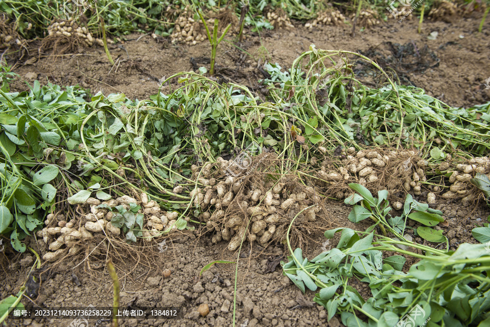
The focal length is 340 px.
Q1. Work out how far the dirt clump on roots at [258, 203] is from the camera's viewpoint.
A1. 596 mm.

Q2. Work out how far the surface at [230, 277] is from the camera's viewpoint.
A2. 563 mm.

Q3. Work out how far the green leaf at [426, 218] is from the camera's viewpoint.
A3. 628 mm.

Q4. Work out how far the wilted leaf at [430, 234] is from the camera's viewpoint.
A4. 616 mm.

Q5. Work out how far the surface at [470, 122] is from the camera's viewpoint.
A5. 804 mm.

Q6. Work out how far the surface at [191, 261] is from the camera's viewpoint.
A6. 583 mm.

